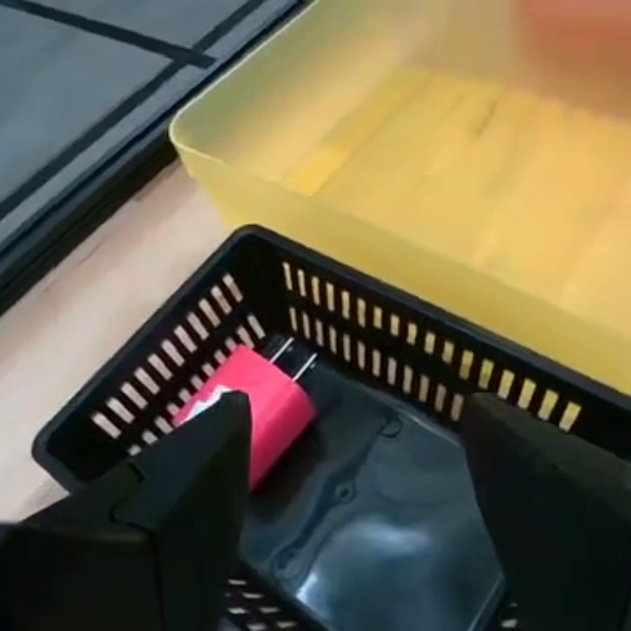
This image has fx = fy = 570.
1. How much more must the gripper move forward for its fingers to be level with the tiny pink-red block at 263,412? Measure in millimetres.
Approx. 75 mm.
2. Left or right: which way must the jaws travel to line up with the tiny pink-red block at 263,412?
Left, that's it.
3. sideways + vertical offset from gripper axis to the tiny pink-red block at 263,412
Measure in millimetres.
Go 26 mm left and 41 mm down.
